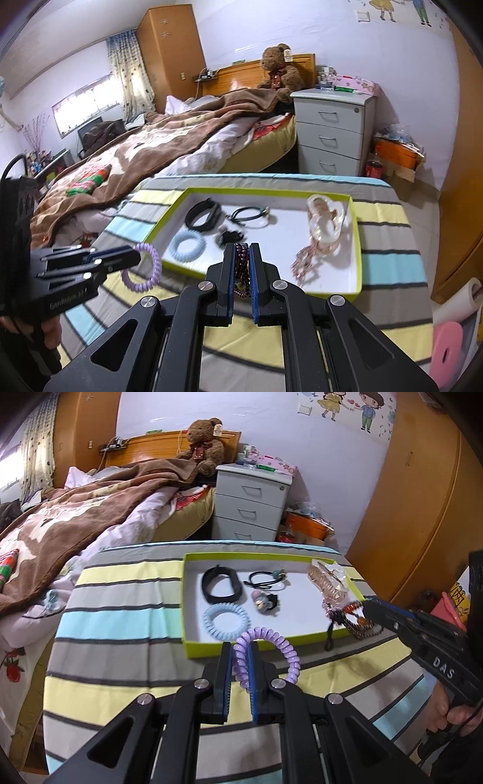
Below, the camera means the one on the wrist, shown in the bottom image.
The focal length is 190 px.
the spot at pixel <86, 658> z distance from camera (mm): 153
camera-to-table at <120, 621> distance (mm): 197
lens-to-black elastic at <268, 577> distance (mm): 295
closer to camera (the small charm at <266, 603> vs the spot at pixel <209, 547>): small charm at <266, 603>
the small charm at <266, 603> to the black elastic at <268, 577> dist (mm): 76
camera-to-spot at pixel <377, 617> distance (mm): 133
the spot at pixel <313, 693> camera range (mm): 175
